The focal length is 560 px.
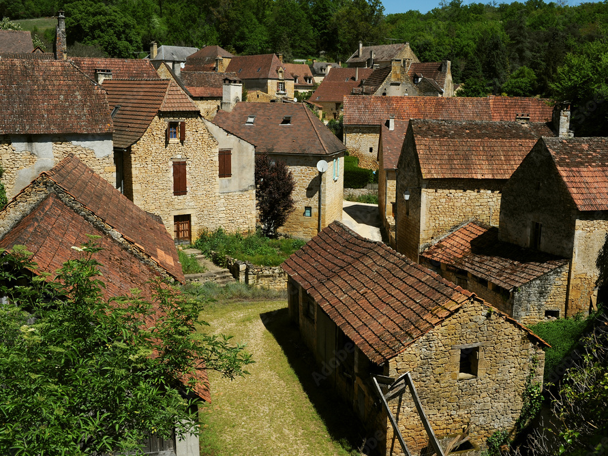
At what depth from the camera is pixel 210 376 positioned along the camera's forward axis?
619 inches

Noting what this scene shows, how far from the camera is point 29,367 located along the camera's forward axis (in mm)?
6081

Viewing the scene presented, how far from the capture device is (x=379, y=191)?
3618cm

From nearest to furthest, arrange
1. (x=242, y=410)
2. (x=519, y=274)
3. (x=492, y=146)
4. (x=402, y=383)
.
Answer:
(x=402, y=383) → (x=242, y=410) → (x=519, y=274) → (x=492, y=146)

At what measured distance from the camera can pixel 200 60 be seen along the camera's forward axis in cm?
7922

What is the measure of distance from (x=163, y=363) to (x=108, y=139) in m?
15.8

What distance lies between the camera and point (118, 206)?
1650 cm

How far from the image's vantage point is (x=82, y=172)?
17846 millimetres

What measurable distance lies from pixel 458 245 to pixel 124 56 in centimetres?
6758

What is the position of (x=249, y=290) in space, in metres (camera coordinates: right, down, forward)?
(-2.24, 2.53, 22.98)

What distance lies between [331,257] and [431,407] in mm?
6478

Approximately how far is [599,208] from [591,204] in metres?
0.25

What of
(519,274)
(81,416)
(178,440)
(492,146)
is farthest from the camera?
(492,146)

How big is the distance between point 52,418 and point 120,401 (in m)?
0.82

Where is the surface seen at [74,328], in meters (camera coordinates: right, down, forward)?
(-2.73, 1.19, 6.67)

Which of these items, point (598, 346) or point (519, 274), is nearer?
point (598, 346)

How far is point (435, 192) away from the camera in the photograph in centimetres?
2209

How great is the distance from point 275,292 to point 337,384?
898 centimetres

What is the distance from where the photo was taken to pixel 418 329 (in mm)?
12027

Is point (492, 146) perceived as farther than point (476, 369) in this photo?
Yes

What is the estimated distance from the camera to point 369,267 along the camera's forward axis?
15630mm

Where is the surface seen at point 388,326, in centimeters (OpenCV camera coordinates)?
(190, 221, 1272)

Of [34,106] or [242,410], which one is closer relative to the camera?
[242,410]
